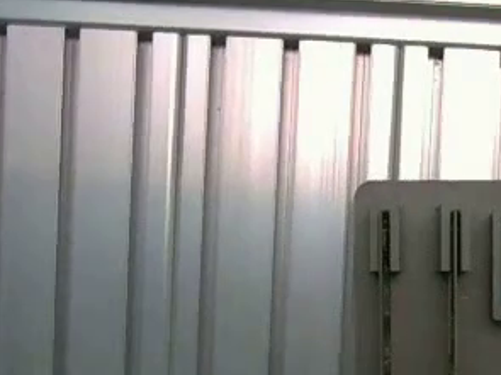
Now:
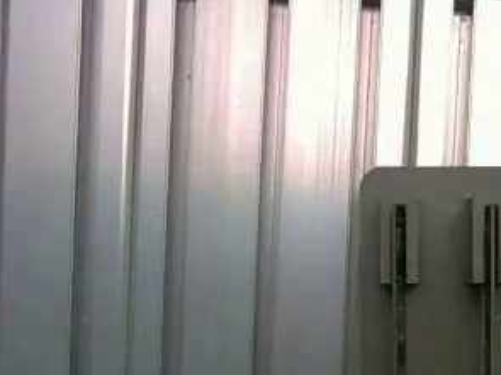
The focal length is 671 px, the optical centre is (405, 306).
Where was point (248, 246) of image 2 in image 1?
[266, 243]
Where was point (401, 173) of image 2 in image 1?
[386, 186]
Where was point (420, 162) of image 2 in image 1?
[402, 174]
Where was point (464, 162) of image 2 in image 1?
[436, 175]
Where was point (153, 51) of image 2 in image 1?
[191, 89]
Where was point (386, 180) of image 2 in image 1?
[375, 191]
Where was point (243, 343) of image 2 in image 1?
[262, 319]
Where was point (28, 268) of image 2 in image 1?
[92, 260]
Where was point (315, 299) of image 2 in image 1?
[319, 284]
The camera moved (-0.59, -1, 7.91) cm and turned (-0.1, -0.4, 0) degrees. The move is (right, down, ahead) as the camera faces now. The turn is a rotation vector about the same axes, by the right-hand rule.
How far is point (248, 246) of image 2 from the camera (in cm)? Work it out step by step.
In image 1: (266, 243)
Lens distortion: small
Corrected for the turn = (266, 243) rotated by (0.1, 0.4, 0) degrees = (271, 242)
Parallax in x = 271 - 248 = 23 px
Pixels from centre = 271 - 405 = -134 px
Depth = (focal length · move right - pixels from centre · move ahead) / parallax = (671 · (-0.59) - (-134) · 7.91) / 23 = (-395.89 - (-1059.94)) / 23 = 664.05 / 23 = 28.9 cm
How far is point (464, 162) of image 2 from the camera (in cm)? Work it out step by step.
In image 1: (436, 175)
Lens distortion: small
Corrected for the turn = (436, 175) rotated by (0.1, 0.4, 0) degrees = (441, 174)
Parallax in x = 441 - 464 = -23 px
Pixels from centre = 441 - 405 = 36 px
Depth = (focal length · move right - pixels from centre · move ahead) / parallax = (671 · (-0.59) - 36 · 7.91) / (-23) = (-395.89 - 284.76) / (-23) = -680.65 / (-23) = 29.6 cm
